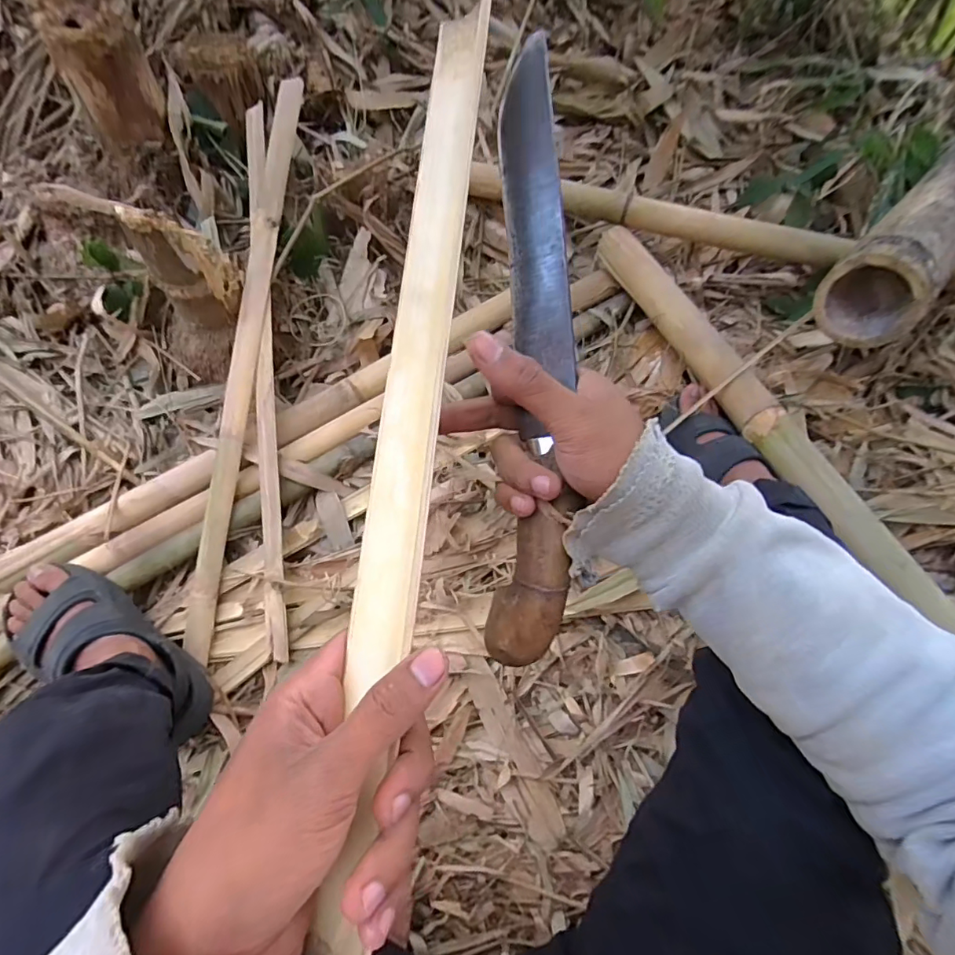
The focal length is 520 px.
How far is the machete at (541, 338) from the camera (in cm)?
29.3
